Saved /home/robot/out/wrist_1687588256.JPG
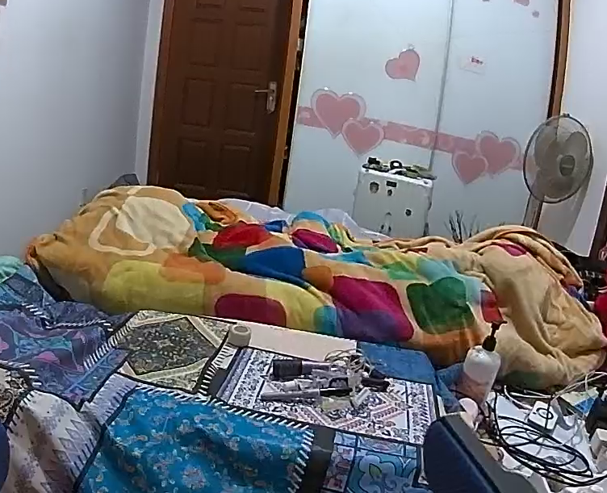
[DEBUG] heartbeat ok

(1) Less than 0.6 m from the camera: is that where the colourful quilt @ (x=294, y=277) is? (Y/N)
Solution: N
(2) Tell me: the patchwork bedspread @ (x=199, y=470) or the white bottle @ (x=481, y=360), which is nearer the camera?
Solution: That's the patchwork bedspread.
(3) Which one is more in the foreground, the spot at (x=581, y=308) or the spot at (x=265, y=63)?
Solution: The spot at (x=581, y=308) is closest.
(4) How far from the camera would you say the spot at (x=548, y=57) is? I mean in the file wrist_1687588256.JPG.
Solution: That's 2.48 m.
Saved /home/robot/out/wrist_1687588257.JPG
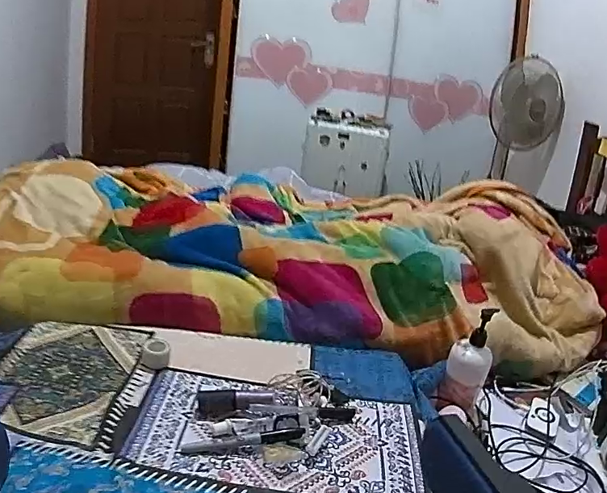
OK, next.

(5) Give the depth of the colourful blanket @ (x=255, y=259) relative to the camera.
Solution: Depth: 0.81 m.
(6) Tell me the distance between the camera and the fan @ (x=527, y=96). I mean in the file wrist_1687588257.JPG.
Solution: Around 1.90 m.
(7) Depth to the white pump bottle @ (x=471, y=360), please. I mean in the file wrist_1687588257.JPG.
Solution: About 0.70 m from the camera.
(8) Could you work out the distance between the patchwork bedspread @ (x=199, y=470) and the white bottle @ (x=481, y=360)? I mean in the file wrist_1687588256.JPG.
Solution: 0.57 m or so.
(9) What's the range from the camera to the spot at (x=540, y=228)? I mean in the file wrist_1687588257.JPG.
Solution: 1.13 m, roughly.
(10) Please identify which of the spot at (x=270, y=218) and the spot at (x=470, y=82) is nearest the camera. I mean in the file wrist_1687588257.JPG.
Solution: The closer one is the spot at (x=270, y=218).
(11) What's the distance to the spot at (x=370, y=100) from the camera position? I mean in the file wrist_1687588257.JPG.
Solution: I'd say 2.39 m.
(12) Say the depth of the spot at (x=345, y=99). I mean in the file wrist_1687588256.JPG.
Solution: 2.54 m from the camera.
